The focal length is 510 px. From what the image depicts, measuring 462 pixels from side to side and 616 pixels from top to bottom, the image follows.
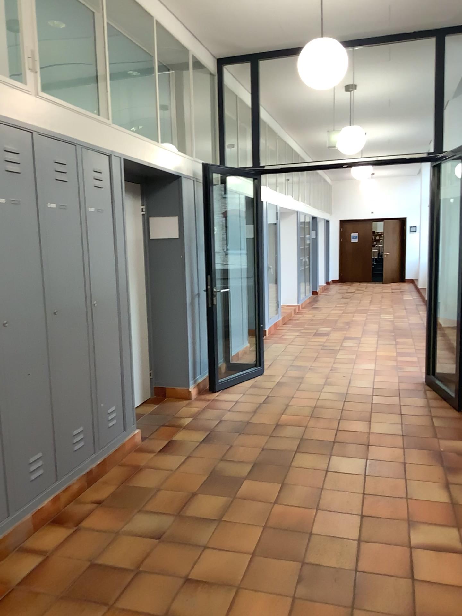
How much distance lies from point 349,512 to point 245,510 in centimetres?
58

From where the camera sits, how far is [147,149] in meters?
3.98

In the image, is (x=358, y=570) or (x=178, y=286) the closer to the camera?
(x=358, y=570)

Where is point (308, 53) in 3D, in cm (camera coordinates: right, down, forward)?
(59, -187, 386)

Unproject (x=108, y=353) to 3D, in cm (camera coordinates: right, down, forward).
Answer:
(-85, 37, 357)

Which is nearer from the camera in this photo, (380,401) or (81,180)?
(81,180)

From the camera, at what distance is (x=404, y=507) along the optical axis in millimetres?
2893

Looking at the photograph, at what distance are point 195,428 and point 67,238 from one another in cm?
194

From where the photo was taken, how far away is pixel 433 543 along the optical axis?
2551 millimetres

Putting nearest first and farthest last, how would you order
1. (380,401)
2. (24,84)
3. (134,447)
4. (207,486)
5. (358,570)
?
(358,570) → (24,84) → (207,486) → (134,447) → (380,401)

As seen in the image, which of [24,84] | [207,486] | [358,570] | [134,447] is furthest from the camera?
[134,447]

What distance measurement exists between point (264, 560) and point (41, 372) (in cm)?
151

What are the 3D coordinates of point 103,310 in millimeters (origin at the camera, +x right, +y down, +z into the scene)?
(-862, 63, 3486)

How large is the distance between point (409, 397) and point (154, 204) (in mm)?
3007

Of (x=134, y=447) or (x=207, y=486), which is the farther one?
(x=134, y=447)

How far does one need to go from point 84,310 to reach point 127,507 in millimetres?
1216

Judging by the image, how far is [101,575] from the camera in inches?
93.5

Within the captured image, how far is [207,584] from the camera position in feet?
7.48

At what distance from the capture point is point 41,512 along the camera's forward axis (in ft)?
9.30

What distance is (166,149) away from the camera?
173 inches

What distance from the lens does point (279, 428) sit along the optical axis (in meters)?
4.14

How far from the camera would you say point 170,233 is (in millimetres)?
4926

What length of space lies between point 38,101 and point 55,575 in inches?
94.3
